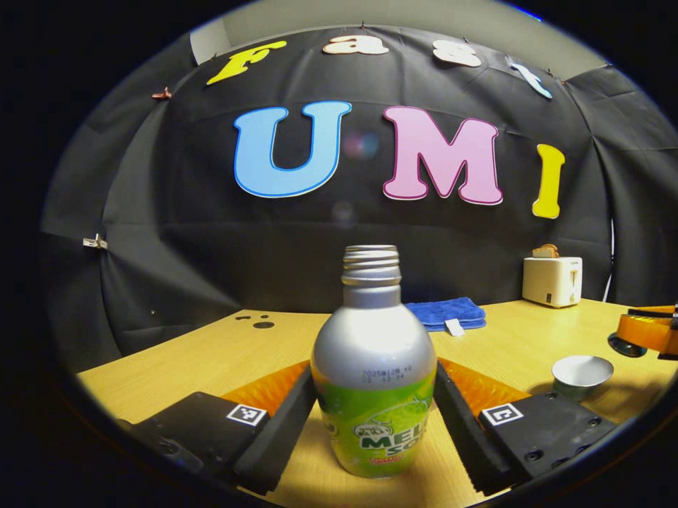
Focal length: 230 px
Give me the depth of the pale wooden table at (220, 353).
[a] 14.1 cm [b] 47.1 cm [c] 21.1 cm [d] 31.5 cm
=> d
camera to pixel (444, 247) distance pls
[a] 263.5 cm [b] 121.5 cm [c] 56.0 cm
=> c
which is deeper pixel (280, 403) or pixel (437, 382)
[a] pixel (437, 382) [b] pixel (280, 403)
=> a
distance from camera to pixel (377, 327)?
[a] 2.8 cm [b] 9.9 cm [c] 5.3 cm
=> b
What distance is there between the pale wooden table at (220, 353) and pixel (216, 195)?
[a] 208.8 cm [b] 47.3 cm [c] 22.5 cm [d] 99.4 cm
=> b
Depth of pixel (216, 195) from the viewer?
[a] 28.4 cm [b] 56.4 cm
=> b
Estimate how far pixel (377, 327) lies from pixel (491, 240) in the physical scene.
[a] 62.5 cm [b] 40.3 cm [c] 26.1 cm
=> a
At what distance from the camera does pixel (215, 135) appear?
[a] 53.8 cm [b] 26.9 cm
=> a
